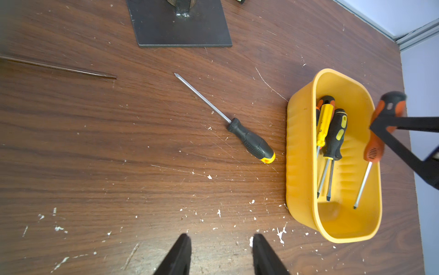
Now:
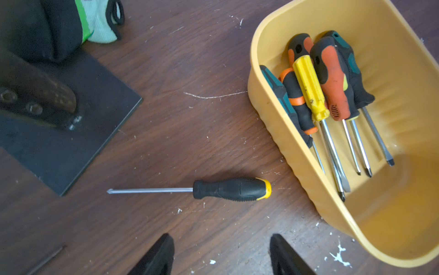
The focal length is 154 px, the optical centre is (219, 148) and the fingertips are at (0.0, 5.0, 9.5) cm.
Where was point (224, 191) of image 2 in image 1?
[249, 137]
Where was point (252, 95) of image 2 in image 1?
[292, 103]
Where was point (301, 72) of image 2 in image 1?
[325, 112]
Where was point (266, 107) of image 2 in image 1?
[301, 111]
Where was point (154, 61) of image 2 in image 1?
[250, 34]
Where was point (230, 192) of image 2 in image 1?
[253, 141]
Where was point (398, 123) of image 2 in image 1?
[346, 183]
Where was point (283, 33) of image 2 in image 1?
[325, 87]
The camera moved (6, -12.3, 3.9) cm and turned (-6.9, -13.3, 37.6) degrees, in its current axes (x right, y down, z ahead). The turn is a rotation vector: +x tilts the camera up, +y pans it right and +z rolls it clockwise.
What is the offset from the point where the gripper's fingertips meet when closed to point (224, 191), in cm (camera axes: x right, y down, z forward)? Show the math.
In image 1: (249, 137)
Lens distortion: small
Without the rotation = (249, 137) rotated by (6.9, 13.3, -37.6) degrees = (266, 88)
Parallax in y = 88 - 191 = -103 px
Pixels from centre = 88 - 148 = -60 px
Depth = (focal length * move down - pixels from centre * move ahead) / parallax = (154 * (-12.3) - (-60) * 3.9) / (-103) = (-1894.2 - (-234)) / (-103) = -1660.2 / (-103) = 16.1 cm
Right of the camera: about 0.5 cm
Down from the camera: about 4.2 cm
Offset = (right, down, depth) - fingertips = (0.5, 4.2, 16.1) - (0.0, 5.0, 9.5) = (0.5, -0.8, 6.6) cm
Would closing now pinch that exact spot? no
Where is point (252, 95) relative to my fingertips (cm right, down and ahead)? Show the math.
In image 1: (292, 103)
Lens distortion: small
Without the rotation = (292, 103) rotated by (6.9, 13.3, -37.6) degrees = (285, 21)
Parallax in y = 21 - 95 = -74 px
Pixels from centre = 21 - 148 = -127 px
Depth = (focal length * move down - pixels from centre * move ahead) / parallax = (154 * (-12.3) - (-127) * 3.9) / (-74) = (-1894.2 - (-495.3)) / (-74) = -1398.9 / (-74) = 18.9 cm
Right of the camera: about 4.0 cm
Down from the camera: about -6.1 cm
Offset = (right, down, depth) - fingertips = (4.0, -6.1, 18.9) - (0.0, 5.0, 9.5) = (4.0, -11.1, 9.4) cm
Would closing now pinch that exact spot? no
